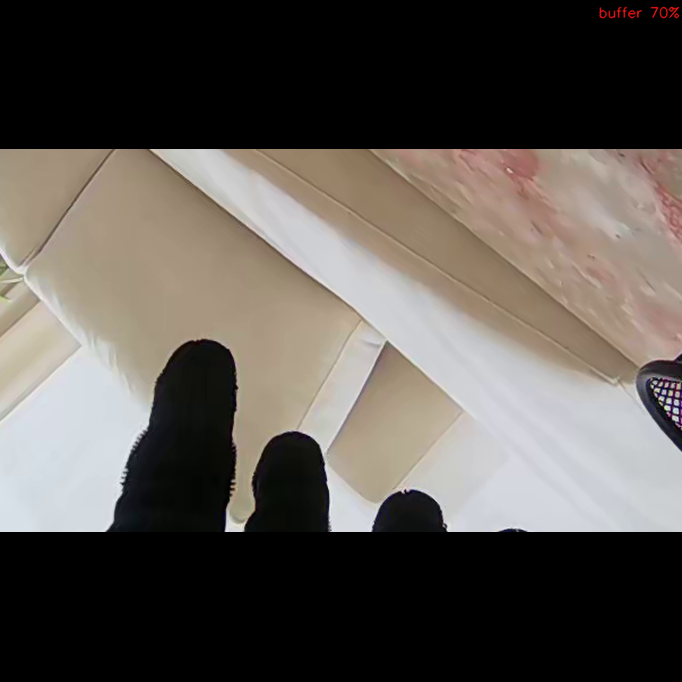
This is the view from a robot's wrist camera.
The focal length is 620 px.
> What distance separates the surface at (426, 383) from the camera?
57.9 cm
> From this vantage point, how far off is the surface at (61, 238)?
67.9 cm
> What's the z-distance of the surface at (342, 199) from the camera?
64.1 cm
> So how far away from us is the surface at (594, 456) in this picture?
53.9 cm
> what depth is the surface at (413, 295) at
59.6 cm
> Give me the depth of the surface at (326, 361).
59.8 cm
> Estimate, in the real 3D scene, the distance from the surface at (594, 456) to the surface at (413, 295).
20.1 cm
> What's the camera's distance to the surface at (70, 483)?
59.5 cm
